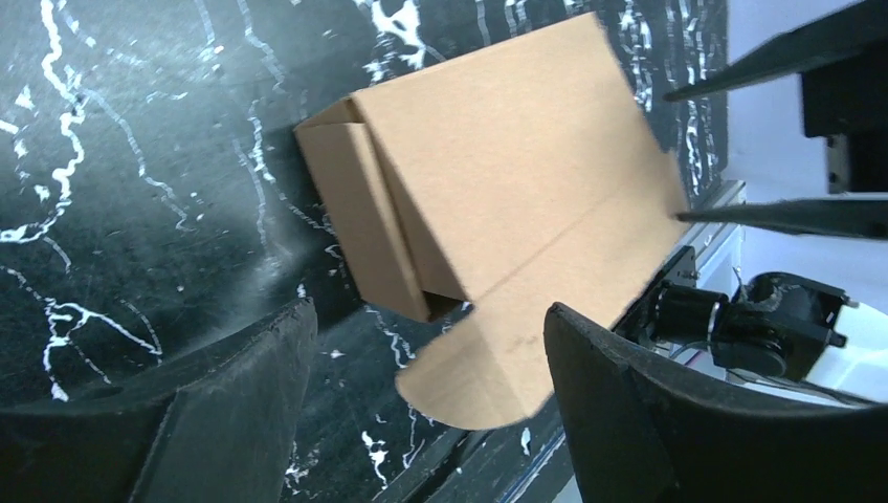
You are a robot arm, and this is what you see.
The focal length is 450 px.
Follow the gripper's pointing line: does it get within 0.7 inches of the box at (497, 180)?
No.

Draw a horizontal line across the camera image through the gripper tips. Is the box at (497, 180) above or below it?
Above.

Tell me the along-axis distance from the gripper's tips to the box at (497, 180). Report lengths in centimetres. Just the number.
6.3

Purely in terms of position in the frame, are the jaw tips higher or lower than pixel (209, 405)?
Higher.

